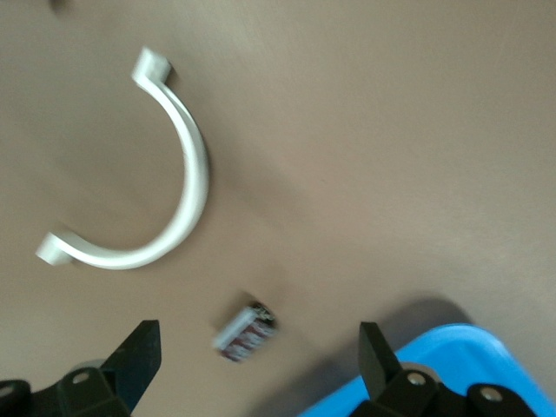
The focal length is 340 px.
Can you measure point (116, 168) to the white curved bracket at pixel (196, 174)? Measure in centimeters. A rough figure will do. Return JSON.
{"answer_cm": 8}
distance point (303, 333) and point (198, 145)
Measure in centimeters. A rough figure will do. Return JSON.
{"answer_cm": 18}
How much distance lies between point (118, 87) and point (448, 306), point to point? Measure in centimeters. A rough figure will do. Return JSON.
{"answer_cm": 33}
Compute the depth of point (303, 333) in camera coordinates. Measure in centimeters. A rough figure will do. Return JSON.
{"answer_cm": 29}
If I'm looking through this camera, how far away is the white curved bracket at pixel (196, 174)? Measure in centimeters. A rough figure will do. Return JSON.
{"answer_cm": 26}
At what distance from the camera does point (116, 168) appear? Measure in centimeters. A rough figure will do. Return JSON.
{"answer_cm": 29}
